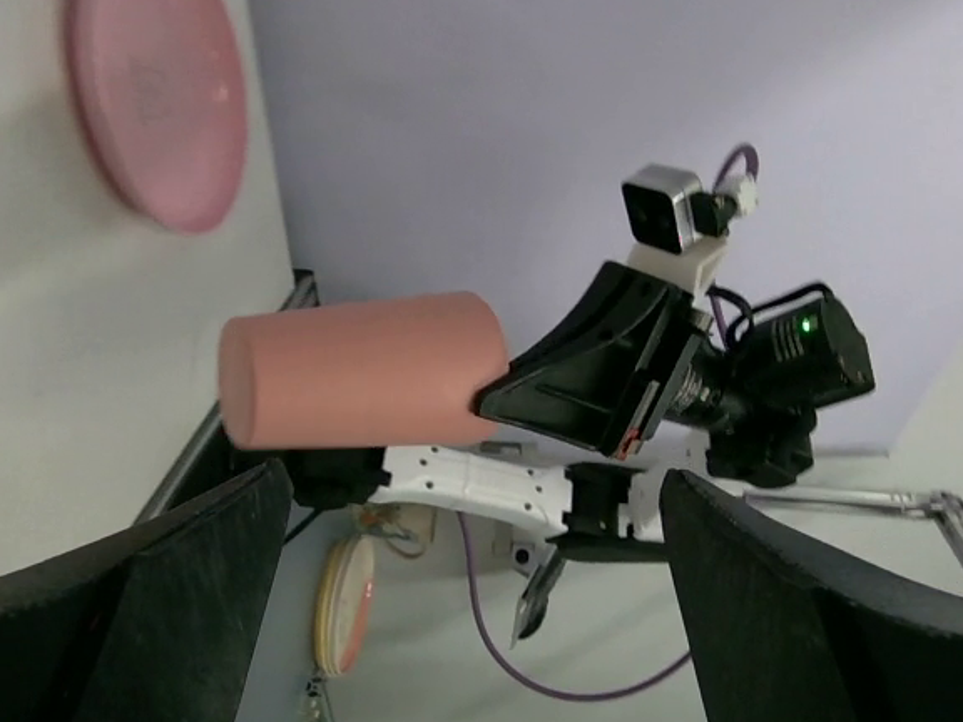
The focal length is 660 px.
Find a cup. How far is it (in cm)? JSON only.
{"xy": [360, 366], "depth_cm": 30.6}
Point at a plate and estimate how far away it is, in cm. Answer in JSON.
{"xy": [154, 104], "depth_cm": 46.1}
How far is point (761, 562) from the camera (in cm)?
9.4
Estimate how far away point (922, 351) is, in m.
0.84
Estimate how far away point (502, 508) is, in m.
0.61
